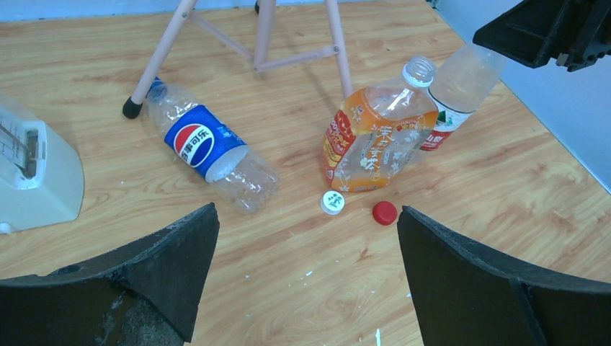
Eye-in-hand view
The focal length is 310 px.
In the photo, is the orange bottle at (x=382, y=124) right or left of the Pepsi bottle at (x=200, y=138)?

Right.

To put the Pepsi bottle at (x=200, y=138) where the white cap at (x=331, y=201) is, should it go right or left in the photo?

Right.

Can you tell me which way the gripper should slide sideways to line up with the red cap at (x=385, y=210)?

Right.

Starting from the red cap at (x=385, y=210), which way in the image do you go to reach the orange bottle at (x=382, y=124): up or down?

Up.

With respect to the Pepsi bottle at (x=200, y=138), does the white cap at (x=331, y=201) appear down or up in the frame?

Down.

